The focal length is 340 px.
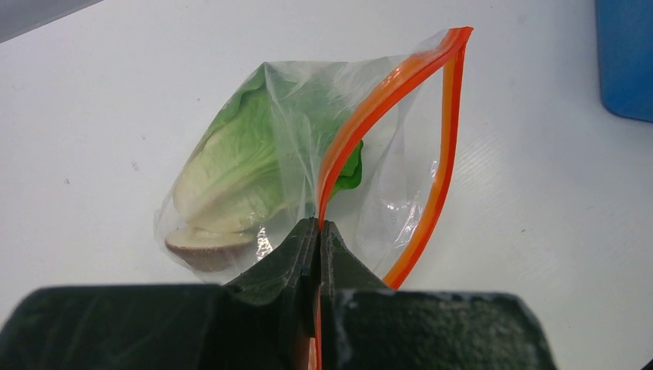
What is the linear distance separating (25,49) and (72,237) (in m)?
0.278

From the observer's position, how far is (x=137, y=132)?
383 millimetres

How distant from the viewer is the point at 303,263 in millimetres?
95

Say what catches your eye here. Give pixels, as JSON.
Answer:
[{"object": "zipper", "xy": [370, 108]}]

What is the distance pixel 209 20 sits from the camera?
44.2 cm

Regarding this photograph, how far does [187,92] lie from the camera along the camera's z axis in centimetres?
40.2

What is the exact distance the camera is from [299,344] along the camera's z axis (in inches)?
3.32

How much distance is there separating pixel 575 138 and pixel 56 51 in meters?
0.643

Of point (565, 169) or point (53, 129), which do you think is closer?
point (565, 169)

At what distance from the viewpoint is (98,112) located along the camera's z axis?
39.4 centimetres

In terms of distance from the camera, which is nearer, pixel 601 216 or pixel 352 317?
pixel 352 317

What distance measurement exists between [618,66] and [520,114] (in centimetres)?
10.6

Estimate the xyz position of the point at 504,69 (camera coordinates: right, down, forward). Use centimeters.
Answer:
(21.2, -14.5, 40.4)

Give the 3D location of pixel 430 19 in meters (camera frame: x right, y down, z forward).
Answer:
(0.131, -0.221, 0.434)

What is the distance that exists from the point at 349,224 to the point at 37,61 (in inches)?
17.70

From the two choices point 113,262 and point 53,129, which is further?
point 53,129

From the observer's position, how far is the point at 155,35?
43.5 centimetres

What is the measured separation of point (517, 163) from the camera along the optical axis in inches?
14.17
